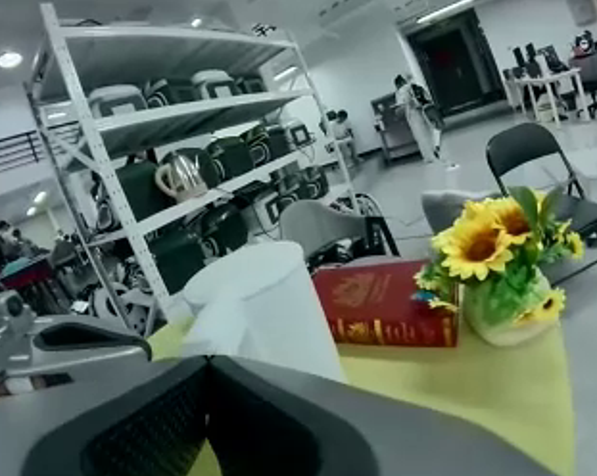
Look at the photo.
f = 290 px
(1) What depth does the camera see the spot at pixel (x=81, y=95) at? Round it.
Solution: Judging by eye, the spot at pixel (x=81, y=95) is 78 cm from the camera.
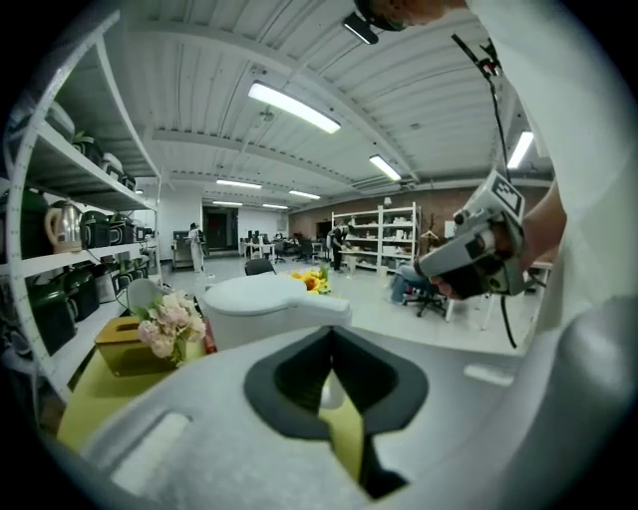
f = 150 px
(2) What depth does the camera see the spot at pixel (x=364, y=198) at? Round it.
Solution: Judging by eye, the spot at pixel (x=364, y=198) is 486 cm from the camera.
